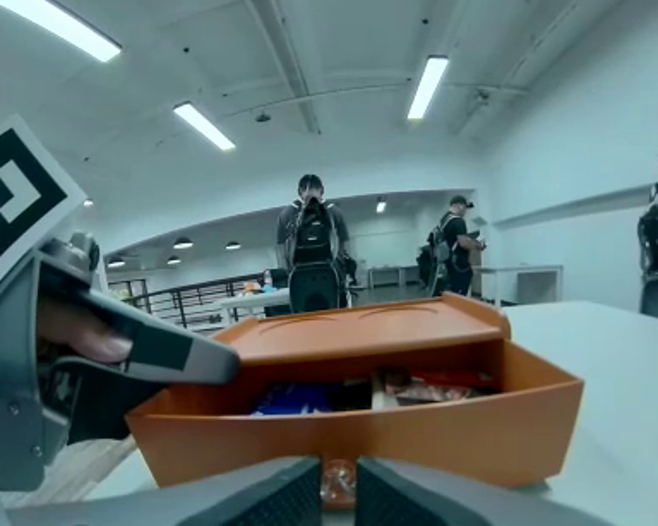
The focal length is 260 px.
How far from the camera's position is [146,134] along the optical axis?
3.83 metres

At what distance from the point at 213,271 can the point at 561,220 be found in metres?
6.21

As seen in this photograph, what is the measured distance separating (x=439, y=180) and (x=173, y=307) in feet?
19.19

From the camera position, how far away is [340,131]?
4.60 meters

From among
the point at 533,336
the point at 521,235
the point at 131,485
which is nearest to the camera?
the point at 131,485

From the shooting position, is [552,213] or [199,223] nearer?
[552,213]

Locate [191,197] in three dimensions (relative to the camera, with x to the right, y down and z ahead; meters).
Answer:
(-2.612, -1.327, 4.780)

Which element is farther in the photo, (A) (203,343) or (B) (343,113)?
(B) (343,113)

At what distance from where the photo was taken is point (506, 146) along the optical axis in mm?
3512

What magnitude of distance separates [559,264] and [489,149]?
2.40 meters

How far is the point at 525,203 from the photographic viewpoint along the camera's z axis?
10.705ft

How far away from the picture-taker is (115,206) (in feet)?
15.84

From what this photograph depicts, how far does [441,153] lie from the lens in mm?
4478

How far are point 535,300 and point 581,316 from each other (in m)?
3.70

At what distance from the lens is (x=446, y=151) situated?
446.8 cm

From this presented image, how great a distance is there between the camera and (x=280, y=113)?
415.2 cm

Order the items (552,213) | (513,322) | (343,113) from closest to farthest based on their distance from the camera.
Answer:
(513,322) → (552,213) → (343,113)

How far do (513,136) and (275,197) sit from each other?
394.9cm

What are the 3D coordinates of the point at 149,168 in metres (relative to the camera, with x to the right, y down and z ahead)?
(-3.530, -2.031, 4.723)

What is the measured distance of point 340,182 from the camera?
4.67m

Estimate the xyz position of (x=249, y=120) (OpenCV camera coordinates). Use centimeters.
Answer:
(-129.2, -237.4, 414.1)

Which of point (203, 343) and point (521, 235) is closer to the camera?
point (203, 343)

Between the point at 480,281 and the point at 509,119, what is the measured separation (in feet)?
9.35
